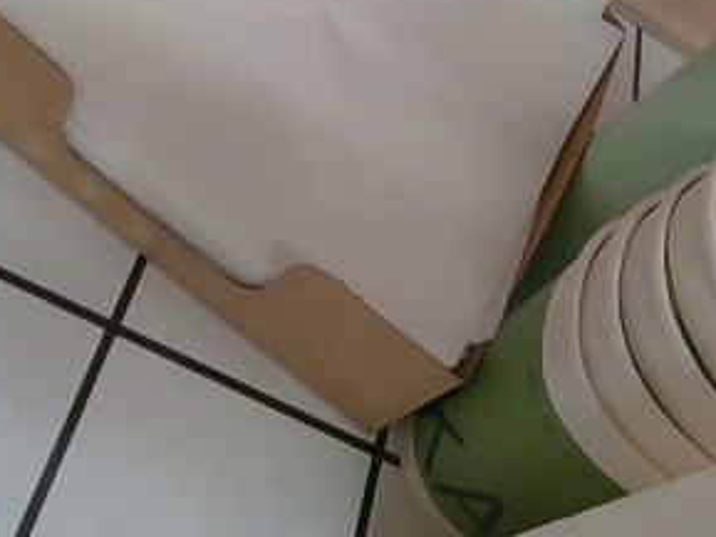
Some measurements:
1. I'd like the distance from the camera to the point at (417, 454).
13.0in.
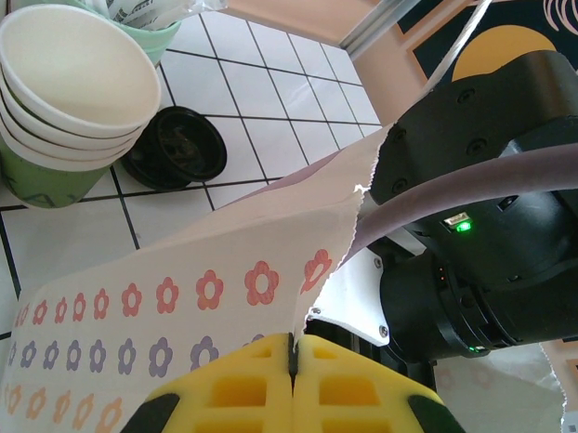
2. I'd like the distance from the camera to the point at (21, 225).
11.8in.
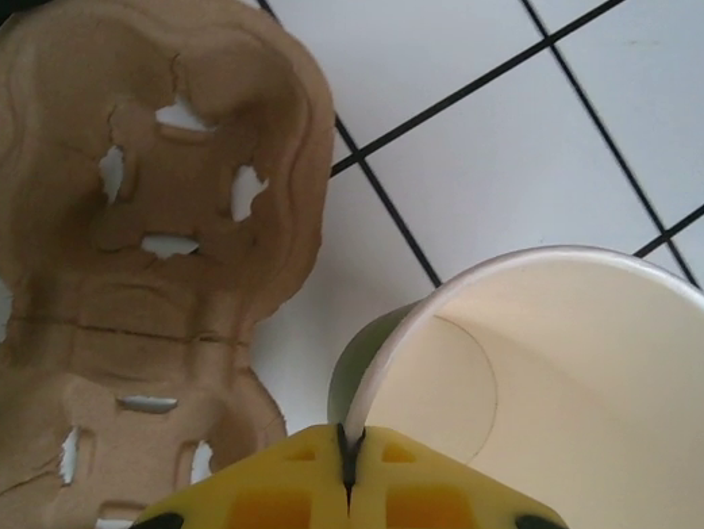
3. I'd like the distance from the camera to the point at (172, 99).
7.7in.
